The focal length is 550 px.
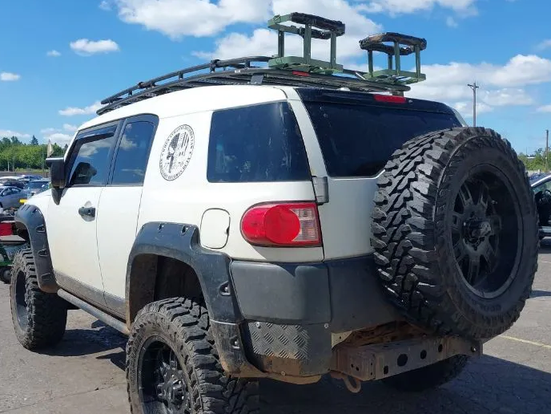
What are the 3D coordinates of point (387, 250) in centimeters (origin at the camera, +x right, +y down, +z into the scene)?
(52, 20, 260)

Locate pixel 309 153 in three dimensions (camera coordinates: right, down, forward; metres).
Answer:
(0.16, -0.25, 2.63)

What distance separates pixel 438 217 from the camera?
8.32ft

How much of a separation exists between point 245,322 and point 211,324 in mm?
193

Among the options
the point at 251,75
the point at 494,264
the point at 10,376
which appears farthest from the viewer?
the point at 10,376

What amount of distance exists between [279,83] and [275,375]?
84.1 inches

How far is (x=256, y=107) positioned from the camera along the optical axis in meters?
2.85

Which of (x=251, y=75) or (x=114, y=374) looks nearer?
(x=251, y=75)

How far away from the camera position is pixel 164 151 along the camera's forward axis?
334 centimetres

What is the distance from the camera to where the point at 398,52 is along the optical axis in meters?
4.67

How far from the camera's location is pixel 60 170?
15.0ft

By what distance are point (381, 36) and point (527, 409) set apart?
304 centimetres

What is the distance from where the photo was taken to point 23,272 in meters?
5.11

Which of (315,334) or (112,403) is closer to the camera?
(315,334)

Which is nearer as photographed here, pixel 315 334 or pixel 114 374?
pixel 315 334

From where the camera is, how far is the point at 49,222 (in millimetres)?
4716

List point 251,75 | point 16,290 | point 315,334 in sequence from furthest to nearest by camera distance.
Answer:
1. point 16,290
2. point 251,75
3. point 315,334

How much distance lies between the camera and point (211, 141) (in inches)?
119

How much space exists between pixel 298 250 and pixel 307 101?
804 mm

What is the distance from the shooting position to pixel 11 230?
6674 mm

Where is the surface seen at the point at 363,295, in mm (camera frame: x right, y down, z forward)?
(420, 419, 2626)

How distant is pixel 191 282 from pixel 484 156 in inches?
69.9

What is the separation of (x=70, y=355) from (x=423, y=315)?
3724 mm
